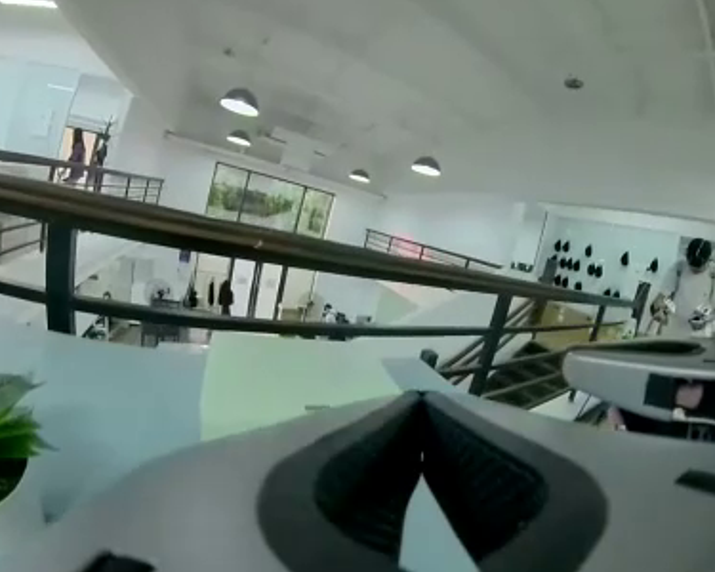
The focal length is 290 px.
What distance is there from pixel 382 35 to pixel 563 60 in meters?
2.282

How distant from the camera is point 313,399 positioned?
423 millimetres

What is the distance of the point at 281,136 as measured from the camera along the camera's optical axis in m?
5.844

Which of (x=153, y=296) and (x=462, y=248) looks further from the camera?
(x=153, y=296)

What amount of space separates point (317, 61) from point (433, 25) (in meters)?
2.084

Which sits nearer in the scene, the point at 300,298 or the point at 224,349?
the point at 224,349

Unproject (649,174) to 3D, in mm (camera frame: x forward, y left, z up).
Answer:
(2214, -3480, 1284)

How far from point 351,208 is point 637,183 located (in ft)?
19.816

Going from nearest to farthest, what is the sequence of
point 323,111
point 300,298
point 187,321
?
point 187,321
point 323,111
point 300,298

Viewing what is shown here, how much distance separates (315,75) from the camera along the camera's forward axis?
4164mm

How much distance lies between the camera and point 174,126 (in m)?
5.437

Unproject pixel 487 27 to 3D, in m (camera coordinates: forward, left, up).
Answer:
(2.177, -1.304, 2.818)

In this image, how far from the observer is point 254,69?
4253 mm

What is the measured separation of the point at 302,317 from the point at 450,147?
5990mm

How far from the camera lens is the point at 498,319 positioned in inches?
43.01

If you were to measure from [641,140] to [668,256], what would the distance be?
89.86 inches

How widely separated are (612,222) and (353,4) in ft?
17.839

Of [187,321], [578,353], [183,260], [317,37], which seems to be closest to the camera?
[578,353]

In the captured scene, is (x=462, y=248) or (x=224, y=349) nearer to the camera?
(x=224, y=349)

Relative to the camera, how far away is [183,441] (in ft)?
1.154

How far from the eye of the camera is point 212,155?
20.033 ft

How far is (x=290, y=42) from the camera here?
11.173 ft

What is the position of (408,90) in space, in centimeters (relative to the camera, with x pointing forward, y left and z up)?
(397.0, -73.8, 316.6)
